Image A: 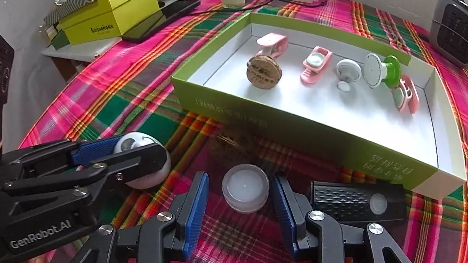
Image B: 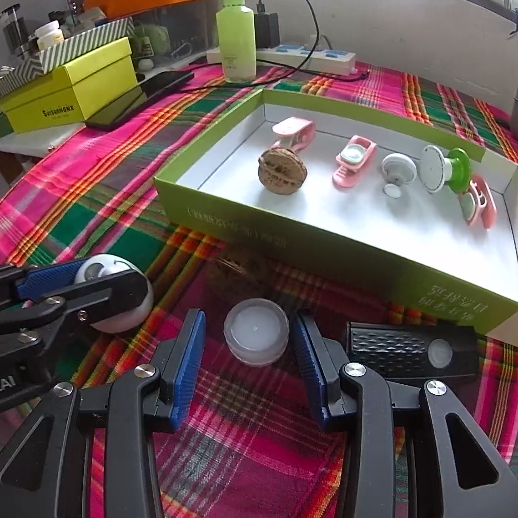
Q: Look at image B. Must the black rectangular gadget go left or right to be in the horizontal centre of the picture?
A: left
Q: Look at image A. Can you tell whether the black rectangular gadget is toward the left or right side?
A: right
